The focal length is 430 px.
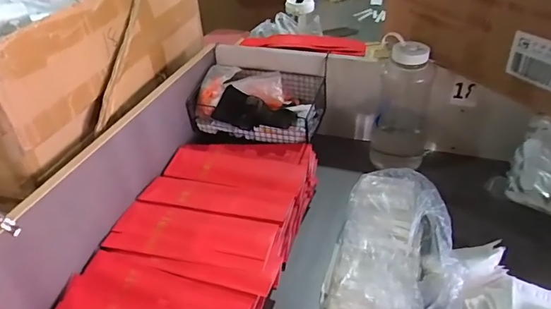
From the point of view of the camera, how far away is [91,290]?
25.37 inches

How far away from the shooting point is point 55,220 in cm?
62.0

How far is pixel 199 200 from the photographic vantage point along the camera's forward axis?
0.796 m

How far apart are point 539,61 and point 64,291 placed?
0.819 m

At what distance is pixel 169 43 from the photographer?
3.052 ft

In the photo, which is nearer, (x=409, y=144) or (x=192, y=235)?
(x=192, y=235)

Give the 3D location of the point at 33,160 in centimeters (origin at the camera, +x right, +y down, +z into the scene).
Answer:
(-36.0, 0.9, 64.2)

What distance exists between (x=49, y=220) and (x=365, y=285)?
18.07 inches

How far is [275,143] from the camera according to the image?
2.944 ft

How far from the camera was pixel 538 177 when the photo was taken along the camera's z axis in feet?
2.474

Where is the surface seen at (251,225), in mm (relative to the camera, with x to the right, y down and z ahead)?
(-40, 120, 730)

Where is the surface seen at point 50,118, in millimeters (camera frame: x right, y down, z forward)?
(-341, -55, 653)

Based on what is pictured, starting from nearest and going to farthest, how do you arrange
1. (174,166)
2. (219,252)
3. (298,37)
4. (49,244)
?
(49,244)
(219,252)
(174,166)
(298,37)

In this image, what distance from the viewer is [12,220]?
1.831 ft

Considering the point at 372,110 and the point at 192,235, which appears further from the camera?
the point at 372,110

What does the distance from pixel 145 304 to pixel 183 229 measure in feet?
0.483

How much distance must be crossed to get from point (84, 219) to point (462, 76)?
0.738 m

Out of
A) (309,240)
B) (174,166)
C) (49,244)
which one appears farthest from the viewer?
(174,166)

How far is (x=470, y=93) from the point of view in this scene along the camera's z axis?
0.866m

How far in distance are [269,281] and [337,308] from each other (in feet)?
0.345

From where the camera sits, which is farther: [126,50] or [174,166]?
[174,166]

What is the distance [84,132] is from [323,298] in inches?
18.98

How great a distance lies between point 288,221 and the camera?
748 millimetres
